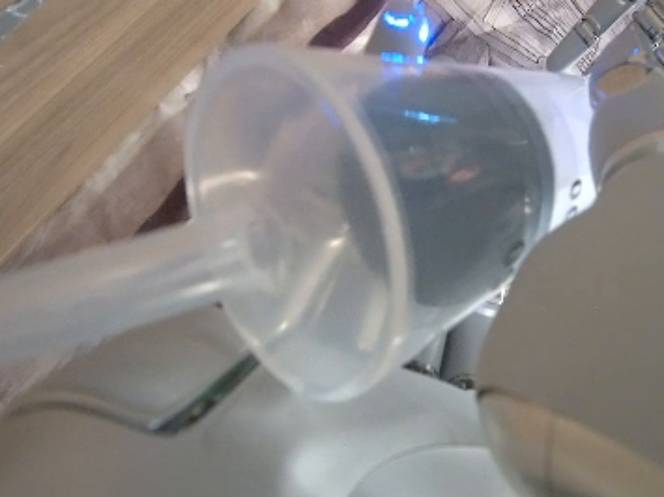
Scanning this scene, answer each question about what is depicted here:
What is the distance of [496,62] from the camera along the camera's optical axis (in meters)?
0.64

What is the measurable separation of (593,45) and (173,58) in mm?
442

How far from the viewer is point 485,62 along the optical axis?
639mm

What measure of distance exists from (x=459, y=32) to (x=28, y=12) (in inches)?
21.69

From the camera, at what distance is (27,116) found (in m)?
0.40

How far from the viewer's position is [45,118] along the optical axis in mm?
415

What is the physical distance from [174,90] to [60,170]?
0.15m

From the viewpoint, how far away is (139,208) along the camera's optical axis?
552 mm

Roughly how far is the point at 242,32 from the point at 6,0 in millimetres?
338

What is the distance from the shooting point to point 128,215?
55.1cm

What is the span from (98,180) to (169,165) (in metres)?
0.07

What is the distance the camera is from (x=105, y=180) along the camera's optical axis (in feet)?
1.85

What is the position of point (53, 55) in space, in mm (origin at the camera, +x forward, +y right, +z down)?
(368, -187, -126)

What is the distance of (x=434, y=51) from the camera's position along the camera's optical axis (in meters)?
0.65

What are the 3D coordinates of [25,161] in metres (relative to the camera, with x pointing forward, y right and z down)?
(0.439, -0.246, -0.066)

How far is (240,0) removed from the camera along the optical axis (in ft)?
1.81

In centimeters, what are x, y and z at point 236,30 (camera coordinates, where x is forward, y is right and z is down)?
(60.5, -11.2, -25.9)
